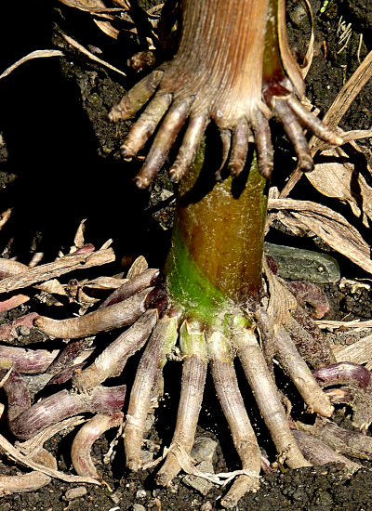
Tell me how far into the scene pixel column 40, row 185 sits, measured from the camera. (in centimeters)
It's roughly 39.5 centimeters from the lens.

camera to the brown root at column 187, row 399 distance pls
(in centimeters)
31.3 centimeters.

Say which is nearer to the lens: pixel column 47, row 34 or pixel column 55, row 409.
Looks like pixel column 55, row 409.

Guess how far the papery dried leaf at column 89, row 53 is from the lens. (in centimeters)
Looks like 33.7 centimeters.

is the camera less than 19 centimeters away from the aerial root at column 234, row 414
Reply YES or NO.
NO

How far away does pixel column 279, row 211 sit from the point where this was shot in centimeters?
Somewhere near 35.8 centimeters.

